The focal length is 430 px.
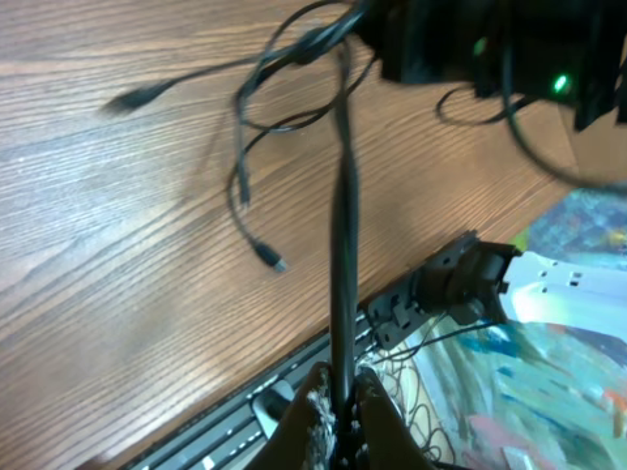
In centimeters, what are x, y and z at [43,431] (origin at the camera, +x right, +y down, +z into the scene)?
(-22.8, 16.7, 37.7)

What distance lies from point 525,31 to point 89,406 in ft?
1.481

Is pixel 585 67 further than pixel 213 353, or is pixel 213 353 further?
pixel 213 353

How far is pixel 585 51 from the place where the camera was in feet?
0.706

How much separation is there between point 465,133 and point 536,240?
50.4cm

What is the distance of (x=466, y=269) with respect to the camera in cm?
45.4

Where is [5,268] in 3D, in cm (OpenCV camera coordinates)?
(-25.7, 2.8, 37.7)

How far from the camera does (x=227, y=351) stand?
460mm

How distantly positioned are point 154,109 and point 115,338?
23.1cm

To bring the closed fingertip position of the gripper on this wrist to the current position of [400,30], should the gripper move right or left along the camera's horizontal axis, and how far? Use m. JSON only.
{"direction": "right", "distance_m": 0.051}

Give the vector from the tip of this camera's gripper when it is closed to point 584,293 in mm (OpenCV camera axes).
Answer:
(242, 20, 273)

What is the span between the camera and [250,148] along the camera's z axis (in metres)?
0.497

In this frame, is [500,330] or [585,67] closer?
[585,67]

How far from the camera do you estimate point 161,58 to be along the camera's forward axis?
18.08 inches

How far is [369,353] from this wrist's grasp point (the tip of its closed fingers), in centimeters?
44.9

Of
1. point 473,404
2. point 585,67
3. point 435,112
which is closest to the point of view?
point 585,67

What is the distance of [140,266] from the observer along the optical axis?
1.404 ft

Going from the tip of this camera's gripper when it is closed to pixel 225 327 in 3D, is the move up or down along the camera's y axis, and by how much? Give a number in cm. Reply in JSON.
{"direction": "down", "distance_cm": 6.4}

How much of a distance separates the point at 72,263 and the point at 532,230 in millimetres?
1002

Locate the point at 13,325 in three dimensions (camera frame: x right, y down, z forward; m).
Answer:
(-0.250, 0.076, 0.375)

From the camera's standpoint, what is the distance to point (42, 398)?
0.379 m

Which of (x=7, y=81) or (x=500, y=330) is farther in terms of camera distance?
(x=500, y=330)

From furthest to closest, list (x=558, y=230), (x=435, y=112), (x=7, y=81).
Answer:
(x=558, y=230) → (x=435, y=112) → (x=7, y=81)

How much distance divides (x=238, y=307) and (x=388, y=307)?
19.0cm

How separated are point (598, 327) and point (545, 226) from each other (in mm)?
717

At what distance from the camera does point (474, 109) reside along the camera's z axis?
71.0cm

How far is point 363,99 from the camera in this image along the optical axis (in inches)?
23.18
